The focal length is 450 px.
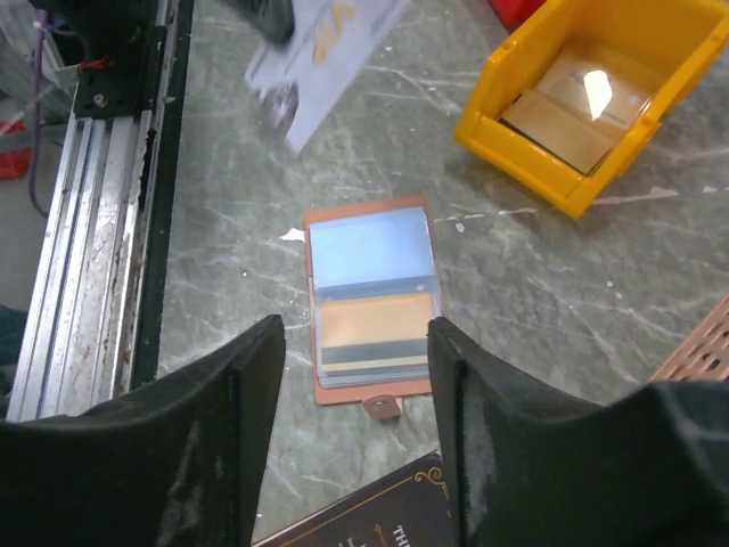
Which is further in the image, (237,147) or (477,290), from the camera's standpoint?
(237,147)

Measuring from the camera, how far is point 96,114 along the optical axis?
447mm

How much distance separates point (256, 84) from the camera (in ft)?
0.71

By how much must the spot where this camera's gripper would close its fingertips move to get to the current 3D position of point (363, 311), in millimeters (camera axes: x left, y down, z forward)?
(4, 15, 195)

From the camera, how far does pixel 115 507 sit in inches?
2.26

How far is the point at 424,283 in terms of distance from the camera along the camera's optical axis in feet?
1.14

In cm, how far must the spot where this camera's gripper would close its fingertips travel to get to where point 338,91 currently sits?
10.1

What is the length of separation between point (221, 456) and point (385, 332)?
249mm

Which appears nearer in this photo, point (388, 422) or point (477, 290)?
point (388, 422)

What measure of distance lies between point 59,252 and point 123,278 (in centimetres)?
7.2

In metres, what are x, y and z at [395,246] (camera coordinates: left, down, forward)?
(-0.018, -0.019, 0.358)

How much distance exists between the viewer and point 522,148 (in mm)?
339

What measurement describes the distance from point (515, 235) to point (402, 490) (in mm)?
209

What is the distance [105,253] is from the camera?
40.0 centimetres

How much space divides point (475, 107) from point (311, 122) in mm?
191

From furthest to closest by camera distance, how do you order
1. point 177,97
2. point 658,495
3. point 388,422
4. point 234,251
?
point 177,97 → point 234,251 → point 388,422 → point 658,495

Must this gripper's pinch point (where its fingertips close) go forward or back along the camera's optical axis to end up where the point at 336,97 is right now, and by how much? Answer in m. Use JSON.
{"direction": "forward", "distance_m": 0.040}

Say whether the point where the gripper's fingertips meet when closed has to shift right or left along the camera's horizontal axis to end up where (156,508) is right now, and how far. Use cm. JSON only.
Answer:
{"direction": "left", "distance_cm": 2.9}

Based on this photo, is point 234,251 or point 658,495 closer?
point 658,495

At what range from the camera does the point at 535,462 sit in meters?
0.06

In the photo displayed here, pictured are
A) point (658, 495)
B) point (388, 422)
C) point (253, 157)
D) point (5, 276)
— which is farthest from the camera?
point (5, 276)

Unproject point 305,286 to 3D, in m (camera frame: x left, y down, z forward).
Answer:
(0.055, 0.013, 0.367)

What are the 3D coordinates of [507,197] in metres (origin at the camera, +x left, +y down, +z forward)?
(-0.112, -0.061, 0.373)

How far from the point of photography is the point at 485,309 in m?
0.34

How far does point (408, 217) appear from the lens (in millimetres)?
364

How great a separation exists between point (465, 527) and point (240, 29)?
0.52 m

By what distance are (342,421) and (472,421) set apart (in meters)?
0.26
